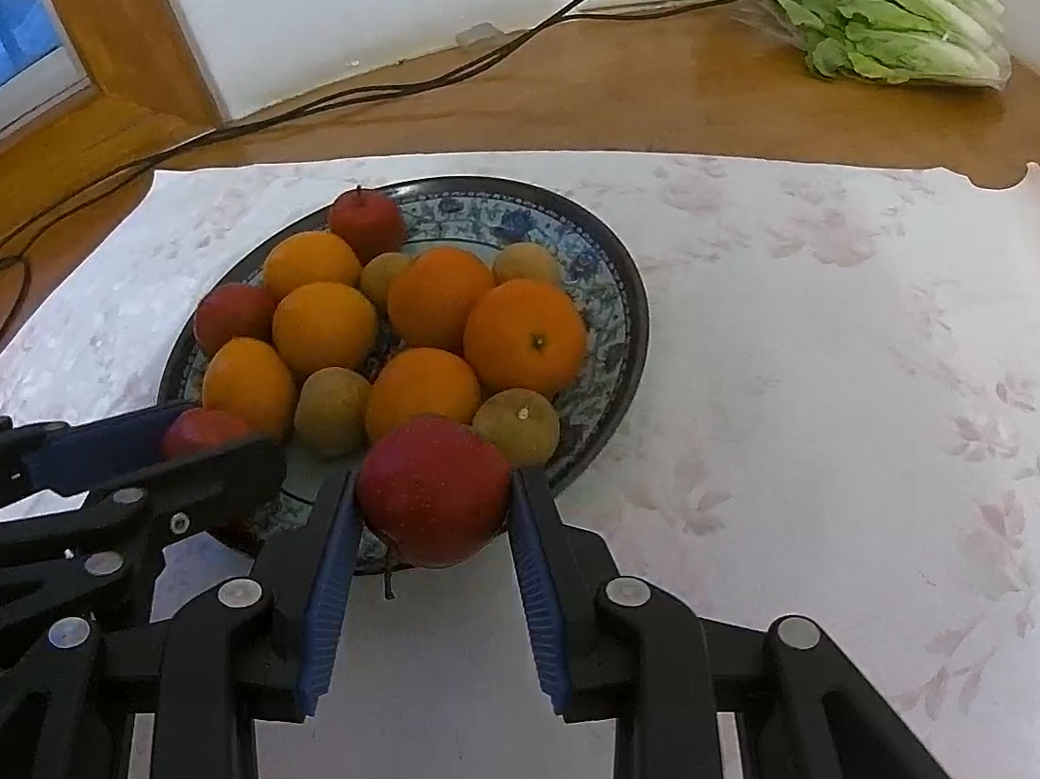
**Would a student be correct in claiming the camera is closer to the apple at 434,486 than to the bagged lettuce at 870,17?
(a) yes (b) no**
(a) yes

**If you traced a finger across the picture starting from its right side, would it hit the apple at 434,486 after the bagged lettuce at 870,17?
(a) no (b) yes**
(b) yes

